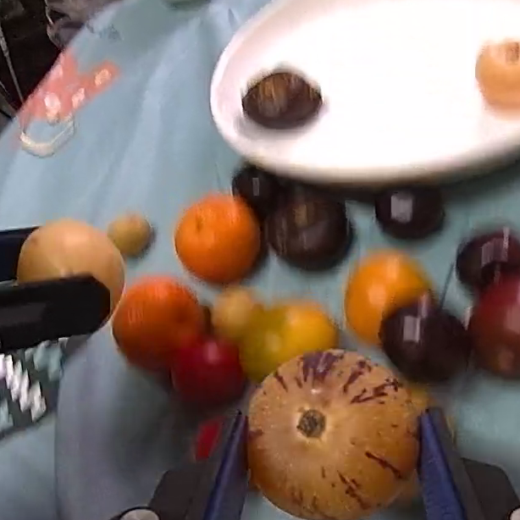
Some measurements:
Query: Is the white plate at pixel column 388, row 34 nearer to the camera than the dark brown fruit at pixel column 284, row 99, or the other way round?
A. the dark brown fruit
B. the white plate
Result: A. the dark brown fruit
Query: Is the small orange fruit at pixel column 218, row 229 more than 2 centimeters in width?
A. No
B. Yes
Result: B. Yes
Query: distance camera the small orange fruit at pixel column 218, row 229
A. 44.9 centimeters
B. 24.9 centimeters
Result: B. 24.9 centimeters
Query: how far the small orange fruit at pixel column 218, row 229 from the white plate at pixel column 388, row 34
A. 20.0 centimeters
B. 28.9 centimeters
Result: A. 20.0 centimeters
